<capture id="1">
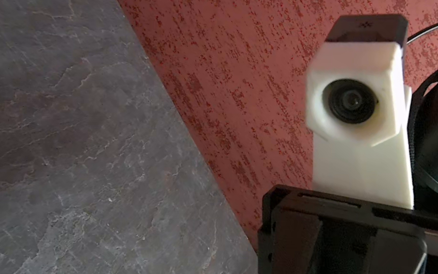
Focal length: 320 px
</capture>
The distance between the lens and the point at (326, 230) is 0.139 m.
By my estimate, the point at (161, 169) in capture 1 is 0.557 m from the camera.
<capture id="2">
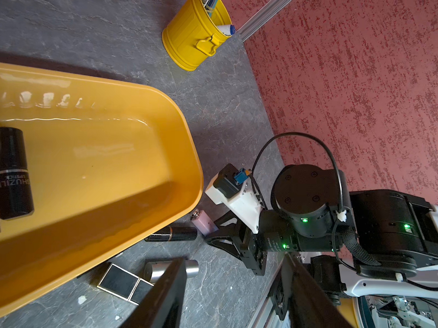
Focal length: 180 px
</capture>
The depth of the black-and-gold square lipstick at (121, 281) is 0.212 m.
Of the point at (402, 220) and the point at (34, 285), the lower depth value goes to the point at (34, 285).
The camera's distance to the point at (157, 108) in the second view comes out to 0.279 m.
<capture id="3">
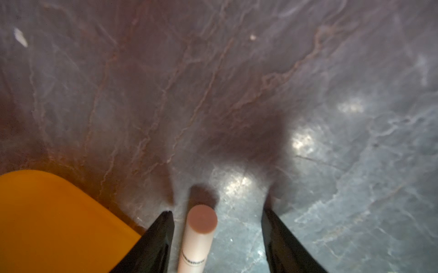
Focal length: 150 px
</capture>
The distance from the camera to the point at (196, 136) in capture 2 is 0.388 m.
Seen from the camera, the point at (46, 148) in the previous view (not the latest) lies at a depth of 0.212 m.
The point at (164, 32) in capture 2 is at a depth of 0.386 m.
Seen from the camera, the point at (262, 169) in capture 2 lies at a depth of 0.560 m.
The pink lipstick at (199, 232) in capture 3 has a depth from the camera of 0.085 m.
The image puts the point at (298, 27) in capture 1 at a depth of 0.646 m.
